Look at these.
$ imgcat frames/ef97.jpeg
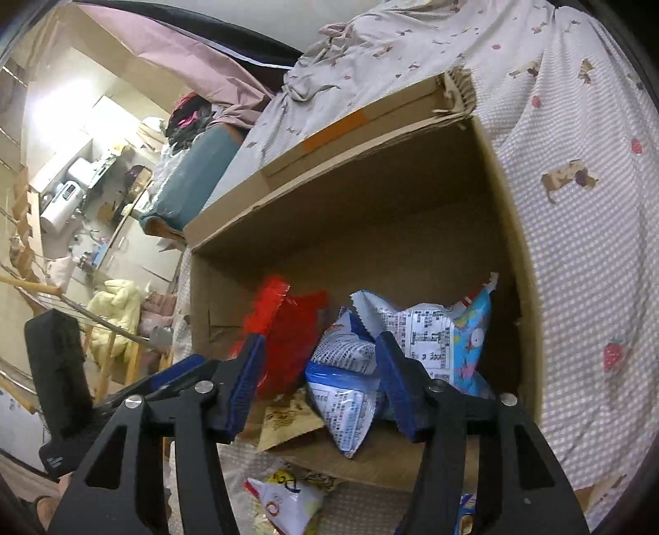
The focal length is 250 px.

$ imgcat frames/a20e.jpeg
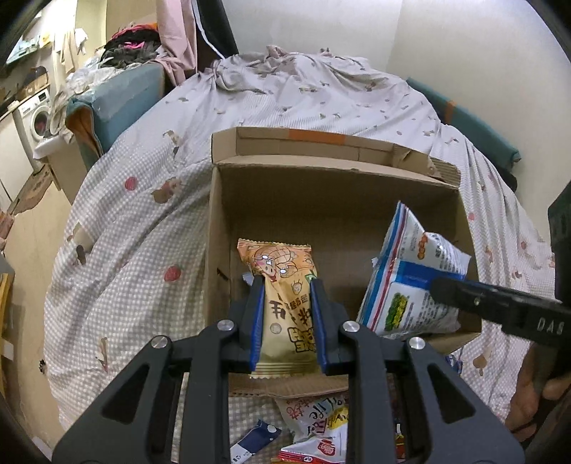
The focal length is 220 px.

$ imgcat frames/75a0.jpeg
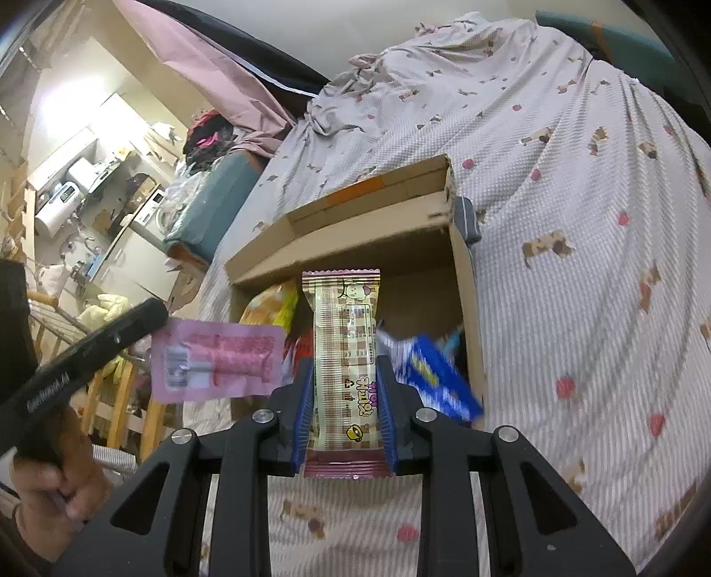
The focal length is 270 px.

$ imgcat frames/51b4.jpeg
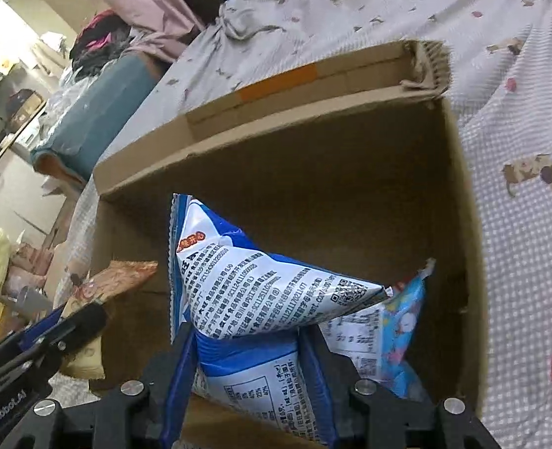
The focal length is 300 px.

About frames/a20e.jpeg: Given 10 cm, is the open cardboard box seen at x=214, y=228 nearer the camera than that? No.
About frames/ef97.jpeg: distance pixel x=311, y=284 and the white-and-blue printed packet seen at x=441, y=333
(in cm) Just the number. 17.0
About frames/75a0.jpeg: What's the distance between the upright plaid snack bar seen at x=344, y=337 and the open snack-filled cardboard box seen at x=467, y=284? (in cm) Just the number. 13.5
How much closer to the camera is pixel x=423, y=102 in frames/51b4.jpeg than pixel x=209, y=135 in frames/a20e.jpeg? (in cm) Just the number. 34.4
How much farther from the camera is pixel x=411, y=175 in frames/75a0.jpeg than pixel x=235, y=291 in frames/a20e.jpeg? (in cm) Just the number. 11.9
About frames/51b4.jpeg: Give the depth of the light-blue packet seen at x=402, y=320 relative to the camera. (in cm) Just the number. 14.2
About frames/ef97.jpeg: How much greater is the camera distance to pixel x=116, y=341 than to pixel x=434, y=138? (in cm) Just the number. 133.4
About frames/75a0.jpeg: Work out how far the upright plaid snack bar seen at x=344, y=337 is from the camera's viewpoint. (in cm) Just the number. 11.7
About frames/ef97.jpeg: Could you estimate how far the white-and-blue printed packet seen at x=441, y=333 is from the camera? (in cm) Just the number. 12.4
